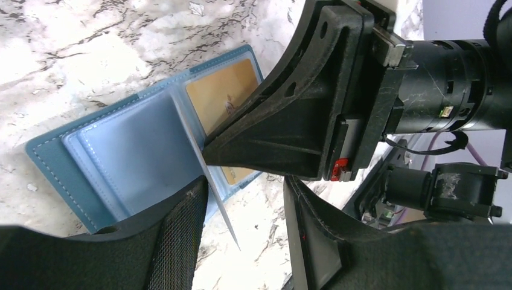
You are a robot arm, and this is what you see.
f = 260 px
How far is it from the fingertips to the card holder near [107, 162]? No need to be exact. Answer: The card holder near [107, 162] sits 80mm from the gripper's fingertips.
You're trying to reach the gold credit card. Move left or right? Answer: Measured against the claw, the gold credit card lies left.
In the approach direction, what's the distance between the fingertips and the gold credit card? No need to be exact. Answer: Only counting the approach direction, the gold credit card is forward of the fingertip plane by 73mm.
